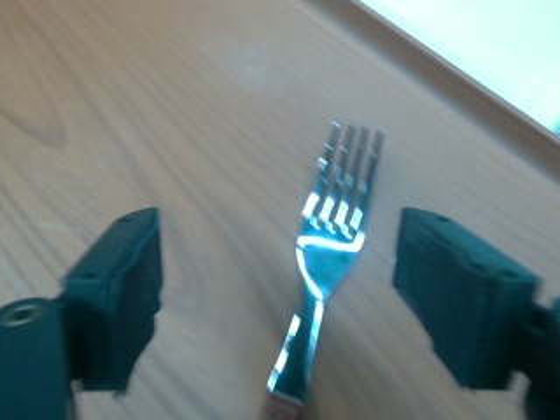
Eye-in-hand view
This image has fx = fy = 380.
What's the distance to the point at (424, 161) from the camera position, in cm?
17.0 cm.

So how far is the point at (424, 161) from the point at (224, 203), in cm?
8.8 cm.

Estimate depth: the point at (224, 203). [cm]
16.7 cm.

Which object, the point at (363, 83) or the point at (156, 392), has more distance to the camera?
The point at (363, 83).

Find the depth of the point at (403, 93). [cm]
18.0 cm.

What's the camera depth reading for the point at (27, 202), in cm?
17.0 cm.

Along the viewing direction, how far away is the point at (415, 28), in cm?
19.5 cm.

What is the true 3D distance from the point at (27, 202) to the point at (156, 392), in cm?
10.7 cm.

